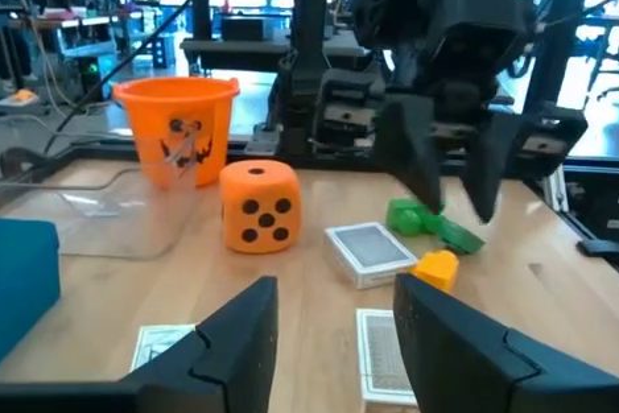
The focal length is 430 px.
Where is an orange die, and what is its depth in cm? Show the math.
Position in the image: (261, 203)
Endpoints: (256, 160), (266, 252)
Apparent size = √((266 − 256)² + (252 − 160)²) = 93 px
Physical size ≈ 10.1 cm
Distance from the camera = focal length × physical size ÷ apparent size = 430 × 10.1 ÷ 93 = 46.7 cm
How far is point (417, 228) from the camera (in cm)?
49.4
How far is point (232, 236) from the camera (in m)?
0.45
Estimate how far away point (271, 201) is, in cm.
42.8
